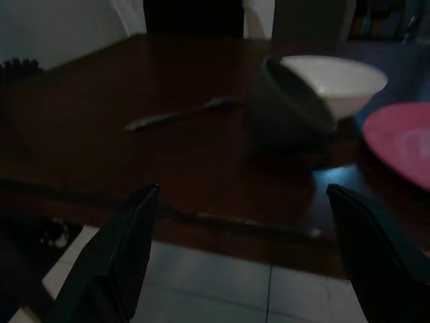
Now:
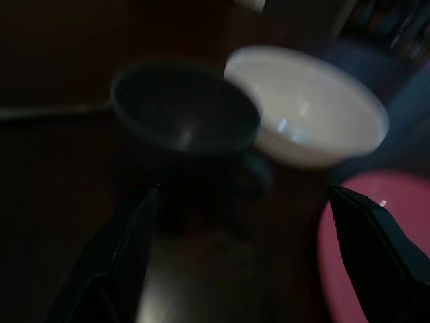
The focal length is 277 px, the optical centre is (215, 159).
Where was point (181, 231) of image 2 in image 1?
[264, 151]
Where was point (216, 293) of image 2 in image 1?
[295, 171]
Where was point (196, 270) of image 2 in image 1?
[280, 164]
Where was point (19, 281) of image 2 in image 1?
[191, 177]
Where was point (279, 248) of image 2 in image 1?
[328, 150]
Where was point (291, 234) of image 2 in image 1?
[334, 144]
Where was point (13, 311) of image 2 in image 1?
[195, 185]
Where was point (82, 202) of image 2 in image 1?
[204, 146]
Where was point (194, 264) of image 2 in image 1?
[278, 162]
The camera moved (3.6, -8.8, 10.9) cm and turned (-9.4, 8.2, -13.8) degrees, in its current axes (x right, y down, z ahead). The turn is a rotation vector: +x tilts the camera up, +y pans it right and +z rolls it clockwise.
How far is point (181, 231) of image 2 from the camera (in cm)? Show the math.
In image 1: (264, 151)
Lens distortion: small
With the camera's turn undone = (264, 151) rotated by (9.4, -8.2, 13.8) degrees = (231, 113)
Disparity in y = 113 − 231 = -118 px
Pixels from centre = 113 − 159 = -46 px
Depth = (focal length × move down − pixels from centre × move ahead) / disparity = (277 × (-8.8) − (-46) × 10.9) / (-118) = (-2437.6 − (-501.4)) / (-118) = -1936.2 / (-118) = 16.4 cm
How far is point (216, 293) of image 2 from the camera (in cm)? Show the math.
In image 1: (295, 171)
Lens distortion: small
With the camera's turn undone = (295, 171) rotated by (9.4, -8.2, 13.8) degrees = (254, 140)
Disparity in y = 140 − 293 = -153 px
Pixels from centre = 140 − 159 = -19 px
Depth = (focal length × move down − pixels from centre × move ahead) / disparity = (277 × (-8.8) − (-19) × 10.9) / (-153) = (-2437.6 − (-207.1)) / (-153) = -2230.5 / (-153) = 14.6 cm
